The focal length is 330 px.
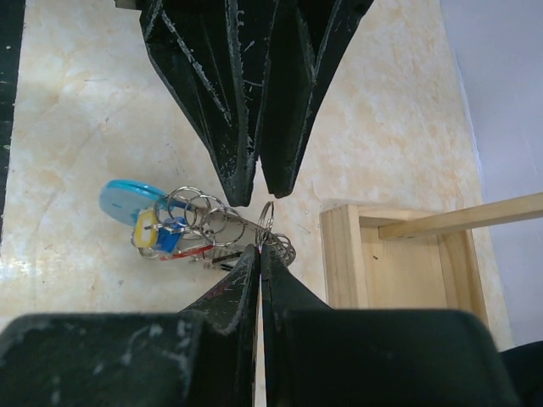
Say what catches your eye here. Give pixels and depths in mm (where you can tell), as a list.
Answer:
- worktop [76,110]: 299 mm
- keys [165,234]
- keyring [203,222]

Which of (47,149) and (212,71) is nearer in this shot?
(212,71)

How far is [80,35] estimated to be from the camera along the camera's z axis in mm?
316

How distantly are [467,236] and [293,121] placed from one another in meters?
0.436

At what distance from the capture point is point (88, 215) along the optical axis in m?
0.285

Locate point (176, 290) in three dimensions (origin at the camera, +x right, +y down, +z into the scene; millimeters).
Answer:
(-87, 78, 307)

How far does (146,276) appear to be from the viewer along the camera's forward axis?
0.296 meters

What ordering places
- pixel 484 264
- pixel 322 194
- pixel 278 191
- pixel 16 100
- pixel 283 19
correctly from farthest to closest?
1. pixel 484 264
2. pixel 322 194
3. pixel 16 100
4. pixel 278 191
5. pixel 283 19

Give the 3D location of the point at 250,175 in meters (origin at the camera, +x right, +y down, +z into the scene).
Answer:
(-0.008, -0.012, 0.132)

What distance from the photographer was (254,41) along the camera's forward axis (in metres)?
0.104

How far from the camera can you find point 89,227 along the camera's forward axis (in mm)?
283

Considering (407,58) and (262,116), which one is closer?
(262,116)

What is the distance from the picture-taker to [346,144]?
46.3 centimetres

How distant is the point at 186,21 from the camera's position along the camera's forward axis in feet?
0.402

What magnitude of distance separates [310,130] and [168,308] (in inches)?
8.97

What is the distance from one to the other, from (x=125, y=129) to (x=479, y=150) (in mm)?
631

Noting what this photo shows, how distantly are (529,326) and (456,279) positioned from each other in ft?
0.658

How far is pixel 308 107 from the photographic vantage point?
0.130 m
